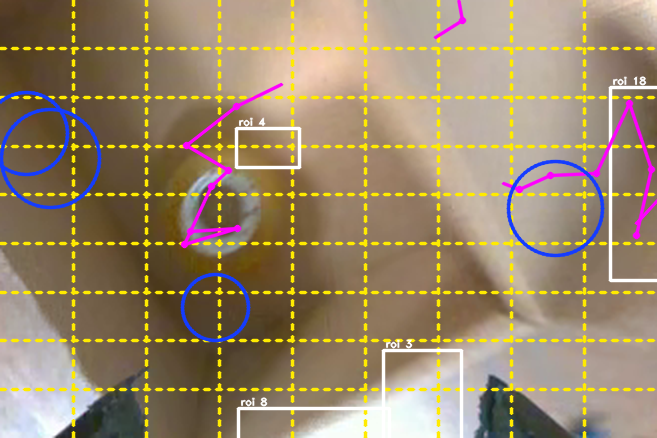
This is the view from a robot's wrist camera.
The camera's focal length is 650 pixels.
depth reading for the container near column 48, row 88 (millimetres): 284
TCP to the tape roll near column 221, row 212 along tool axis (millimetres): 192
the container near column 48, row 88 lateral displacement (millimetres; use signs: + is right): -121
